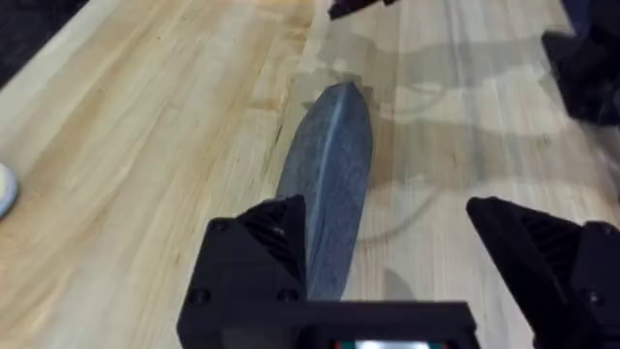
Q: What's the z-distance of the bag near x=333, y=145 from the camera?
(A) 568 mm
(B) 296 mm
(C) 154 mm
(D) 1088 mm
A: (B)
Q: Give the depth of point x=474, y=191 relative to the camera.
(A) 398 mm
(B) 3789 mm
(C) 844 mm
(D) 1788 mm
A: (A)
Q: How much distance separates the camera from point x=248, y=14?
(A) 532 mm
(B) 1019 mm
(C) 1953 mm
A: (A)
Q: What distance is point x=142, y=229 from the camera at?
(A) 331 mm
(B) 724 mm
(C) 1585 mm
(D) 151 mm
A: (A)
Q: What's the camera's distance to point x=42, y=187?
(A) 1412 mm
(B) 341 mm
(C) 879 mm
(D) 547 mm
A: (B)
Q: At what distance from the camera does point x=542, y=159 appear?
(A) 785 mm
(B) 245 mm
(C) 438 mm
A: (C)
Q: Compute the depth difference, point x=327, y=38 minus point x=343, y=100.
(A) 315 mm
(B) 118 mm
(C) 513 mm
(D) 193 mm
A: (D)
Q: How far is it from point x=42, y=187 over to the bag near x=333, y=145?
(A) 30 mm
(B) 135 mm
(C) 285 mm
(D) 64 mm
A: (C)
